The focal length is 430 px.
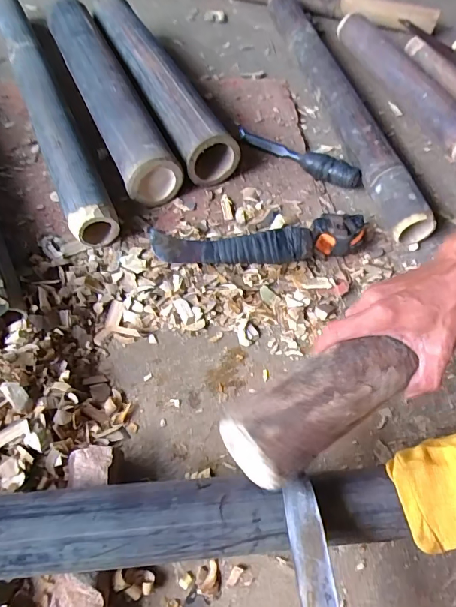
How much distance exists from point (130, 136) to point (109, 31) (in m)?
0.331

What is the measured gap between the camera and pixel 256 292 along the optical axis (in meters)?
0.524

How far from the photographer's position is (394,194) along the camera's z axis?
577mm

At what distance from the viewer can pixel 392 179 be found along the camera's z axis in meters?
0.584

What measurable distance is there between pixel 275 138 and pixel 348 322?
444 millimetres

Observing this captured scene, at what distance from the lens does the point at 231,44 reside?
85.5 cm

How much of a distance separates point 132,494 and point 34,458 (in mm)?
120

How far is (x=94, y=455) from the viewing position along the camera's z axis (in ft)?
1.260

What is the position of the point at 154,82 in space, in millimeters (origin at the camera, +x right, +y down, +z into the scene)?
(-108, -325, 636)

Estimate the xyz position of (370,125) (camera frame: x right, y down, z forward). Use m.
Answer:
(0.211, -0.263, 0.637)

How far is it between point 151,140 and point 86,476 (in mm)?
407

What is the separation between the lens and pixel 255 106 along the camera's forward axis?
731mm

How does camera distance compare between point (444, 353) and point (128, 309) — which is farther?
point (128, 309)

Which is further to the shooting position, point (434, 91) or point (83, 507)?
point (434, 91)

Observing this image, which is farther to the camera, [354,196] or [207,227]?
[354,196]

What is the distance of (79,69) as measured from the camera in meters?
0.662

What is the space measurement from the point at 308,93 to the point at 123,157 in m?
0.391

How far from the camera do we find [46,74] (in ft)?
2.243

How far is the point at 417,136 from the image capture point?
28.27 inches

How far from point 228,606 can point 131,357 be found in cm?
25.7

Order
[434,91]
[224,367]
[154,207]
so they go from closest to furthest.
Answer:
[224,367]
[154,207]
[434,91]

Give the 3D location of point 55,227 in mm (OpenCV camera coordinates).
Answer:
(-225, -99, 563)

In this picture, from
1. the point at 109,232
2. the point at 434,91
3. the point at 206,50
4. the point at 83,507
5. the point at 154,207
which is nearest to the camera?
the point at 83,507
